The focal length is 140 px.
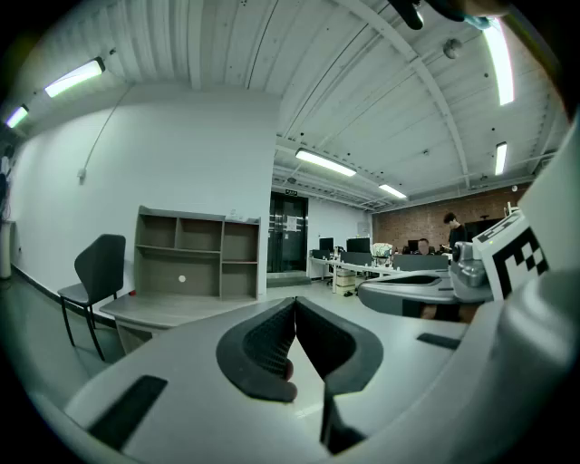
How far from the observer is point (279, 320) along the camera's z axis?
0.270 ft

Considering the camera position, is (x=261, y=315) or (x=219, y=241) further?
(x=219, y=241)

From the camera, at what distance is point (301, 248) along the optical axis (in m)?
4.186

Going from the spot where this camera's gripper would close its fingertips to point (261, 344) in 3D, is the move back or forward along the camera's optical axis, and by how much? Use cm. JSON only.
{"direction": "back", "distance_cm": 4.8}

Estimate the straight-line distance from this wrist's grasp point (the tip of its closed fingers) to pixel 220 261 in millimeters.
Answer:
886

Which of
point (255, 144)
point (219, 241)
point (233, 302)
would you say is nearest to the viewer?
point (233, 302)

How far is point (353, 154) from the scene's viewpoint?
2.343 m

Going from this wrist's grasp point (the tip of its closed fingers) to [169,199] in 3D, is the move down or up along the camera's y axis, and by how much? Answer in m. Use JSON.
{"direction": "up", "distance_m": 0.281}

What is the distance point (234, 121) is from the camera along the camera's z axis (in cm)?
105.1

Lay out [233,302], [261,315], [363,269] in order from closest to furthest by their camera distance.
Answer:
[261,315]
[233,302]
[363,269]

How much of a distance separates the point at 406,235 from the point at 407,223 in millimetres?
413

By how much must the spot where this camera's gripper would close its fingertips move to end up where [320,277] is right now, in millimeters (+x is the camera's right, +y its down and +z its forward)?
(897, 1449, 4029)

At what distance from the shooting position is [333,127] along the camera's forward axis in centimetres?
175.3

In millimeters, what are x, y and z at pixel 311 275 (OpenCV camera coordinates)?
(597, 1365, 4023)

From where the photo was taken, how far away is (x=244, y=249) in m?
1.021

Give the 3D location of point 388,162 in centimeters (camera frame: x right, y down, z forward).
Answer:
(205.2, -143.6, 238.8)

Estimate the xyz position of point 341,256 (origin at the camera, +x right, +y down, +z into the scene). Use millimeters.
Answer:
(1095, 593, 2903)

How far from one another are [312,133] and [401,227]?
4454mm

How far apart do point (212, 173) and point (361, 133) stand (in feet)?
7.263

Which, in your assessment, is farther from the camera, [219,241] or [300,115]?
[300,115]

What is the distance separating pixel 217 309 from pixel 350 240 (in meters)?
2.709

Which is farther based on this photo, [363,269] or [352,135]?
[363,269]

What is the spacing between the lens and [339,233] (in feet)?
15.221

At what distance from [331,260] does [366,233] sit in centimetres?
286.7

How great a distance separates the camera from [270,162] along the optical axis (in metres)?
1.168

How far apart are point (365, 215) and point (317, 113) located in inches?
184.80

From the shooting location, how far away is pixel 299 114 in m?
1.575
